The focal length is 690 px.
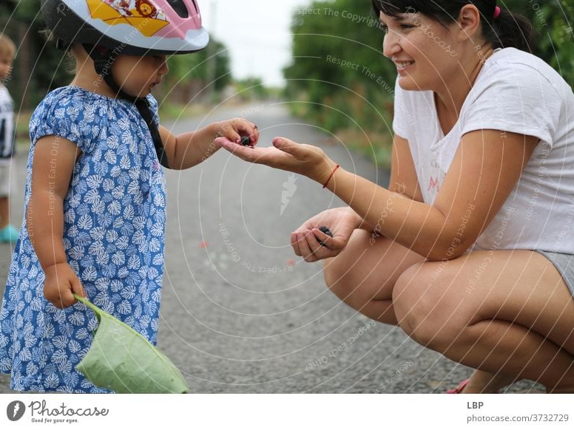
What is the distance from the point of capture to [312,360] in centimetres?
220

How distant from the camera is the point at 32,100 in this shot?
1115 centimetres

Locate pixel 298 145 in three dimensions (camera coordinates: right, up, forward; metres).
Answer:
(0.02, 0.14, 1.37)

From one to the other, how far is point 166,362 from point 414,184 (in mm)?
900

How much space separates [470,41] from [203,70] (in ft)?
7.67

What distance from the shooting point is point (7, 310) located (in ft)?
5.08

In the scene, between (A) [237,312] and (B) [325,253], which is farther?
(A) [237,312]

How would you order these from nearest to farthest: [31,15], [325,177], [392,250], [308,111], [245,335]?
[325,177]
[392,250]
[245,335]
[308,111]
[31,15]

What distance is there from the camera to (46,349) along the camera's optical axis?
4.98 ft

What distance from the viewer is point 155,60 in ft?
4.88

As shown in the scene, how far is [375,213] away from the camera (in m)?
1.49

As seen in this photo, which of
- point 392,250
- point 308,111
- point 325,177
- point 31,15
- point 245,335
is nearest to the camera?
point 325,177

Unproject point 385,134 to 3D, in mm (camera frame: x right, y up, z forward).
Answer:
(877, 725, 6187)

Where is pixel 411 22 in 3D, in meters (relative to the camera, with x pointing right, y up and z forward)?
(0.27, 0.42, 1.51)

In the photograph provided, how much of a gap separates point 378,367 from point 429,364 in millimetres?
166

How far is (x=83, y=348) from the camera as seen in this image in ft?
5.06

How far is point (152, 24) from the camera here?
1.46m

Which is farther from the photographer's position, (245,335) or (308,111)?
(308,111)

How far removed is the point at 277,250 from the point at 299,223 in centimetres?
30

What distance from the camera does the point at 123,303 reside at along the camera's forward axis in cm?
155

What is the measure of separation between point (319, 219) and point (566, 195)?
23.6 inches

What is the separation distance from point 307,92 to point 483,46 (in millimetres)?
9217

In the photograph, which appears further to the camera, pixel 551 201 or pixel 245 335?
pixel 245 335
